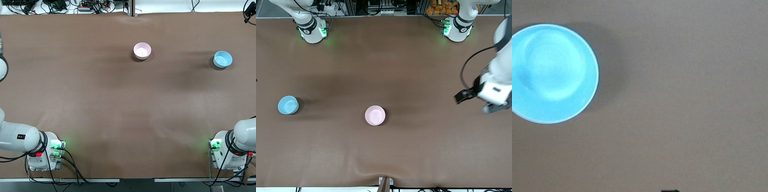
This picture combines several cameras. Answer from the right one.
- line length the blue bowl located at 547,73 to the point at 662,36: 153 mm
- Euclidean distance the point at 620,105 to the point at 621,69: 50 mm
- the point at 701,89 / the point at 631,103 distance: 92 mm
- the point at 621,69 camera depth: 481 mm
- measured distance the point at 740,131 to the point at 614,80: 187 mm
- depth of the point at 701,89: 508 mm
